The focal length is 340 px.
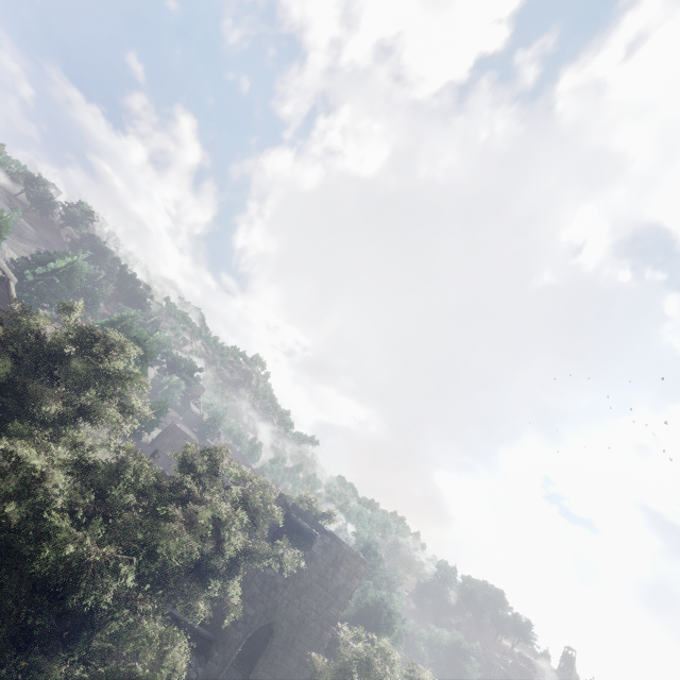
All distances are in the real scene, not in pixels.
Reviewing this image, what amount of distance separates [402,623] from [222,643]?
18899mm

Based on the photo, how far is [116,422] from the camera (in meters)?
14.8

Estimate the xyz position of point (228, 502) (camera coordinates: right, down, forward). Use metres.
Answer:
(-4.75, 6.93, 14.55)

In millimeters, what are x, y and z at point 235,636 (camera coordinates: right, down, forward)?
(-5868, 16650, 19062)

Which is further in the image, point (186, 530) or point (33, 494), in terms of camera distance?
point (186, 530)

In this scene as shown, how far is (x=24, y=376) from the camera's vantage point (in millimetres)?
13422

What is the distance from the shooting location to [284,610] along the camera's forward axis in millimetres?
20453

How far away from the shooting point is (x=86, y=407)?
1619 centimetres

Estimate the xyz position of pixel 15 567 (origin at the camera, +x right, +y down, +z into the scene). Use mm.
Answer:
(-6735, 4729, 7055)

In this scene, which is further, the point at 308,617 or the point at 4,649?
the point at 308,617

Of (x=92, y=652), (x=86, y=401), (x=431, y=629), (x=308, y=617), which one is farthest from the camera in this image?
(x=431, y=629)

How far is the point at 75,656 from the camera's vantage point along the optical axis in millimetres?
7863

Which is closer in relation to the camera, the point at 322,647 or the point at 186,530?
the point at 186,530

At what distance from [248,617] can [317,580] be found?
174 inches

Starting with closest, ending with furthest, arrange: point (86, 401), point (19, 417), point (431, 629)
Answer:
point (19, 417) → point (86, 401) → point (431, 629)

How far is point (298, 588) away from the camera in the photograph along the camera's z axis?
21.0 m

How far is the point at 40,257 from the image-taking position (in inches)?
1551

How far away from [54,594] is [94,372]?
9.22 metres

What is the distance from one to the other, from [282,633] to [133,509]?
1641cm

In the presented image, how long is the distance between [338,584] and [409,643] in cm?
7369

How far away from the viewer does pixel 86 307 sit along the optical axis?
53.5 m

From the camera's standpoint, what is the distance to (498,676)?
76.8 metres

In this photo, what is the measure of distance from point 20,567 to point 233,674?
20.8 meters
